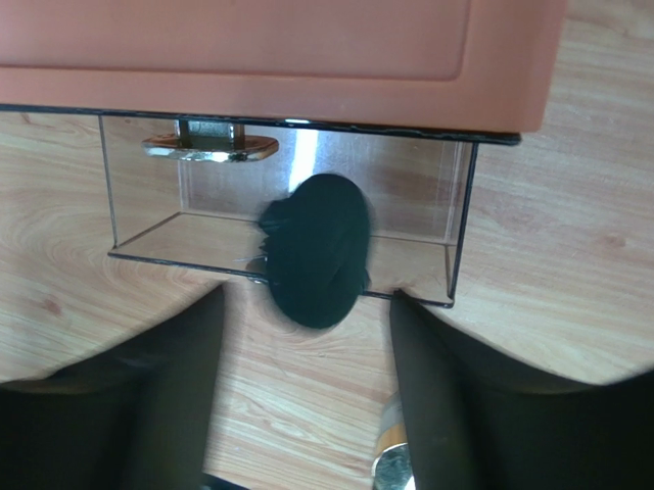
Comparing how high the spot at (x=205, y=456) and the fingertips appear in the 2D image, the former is lower.
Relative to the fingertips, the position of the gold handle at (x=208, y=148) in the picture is higher.
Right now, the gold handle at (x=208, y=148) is 59 mm from the gripper tips.
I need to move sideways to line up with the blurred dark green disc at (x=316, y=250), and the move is 2 mm right.
